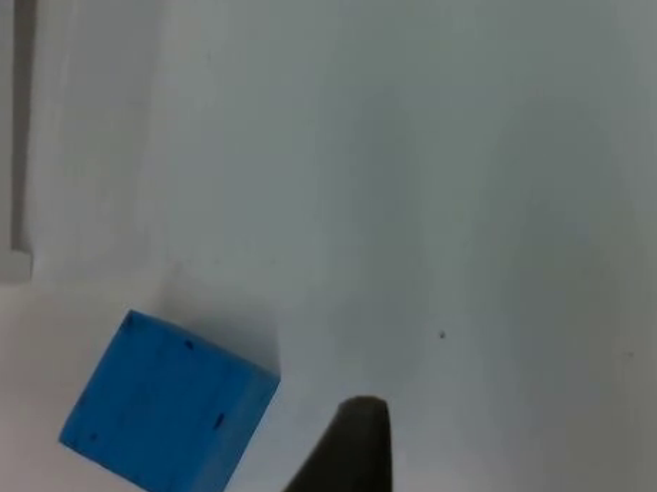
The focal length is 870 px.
I'd like the distance from the camera to the blue block seen at (167, 412).
=> 29.5 cm from the camera.
What's the minimum gripper opening that fits around the blue block seen at (167, 412)?
=> It's about 6.4 cm across.
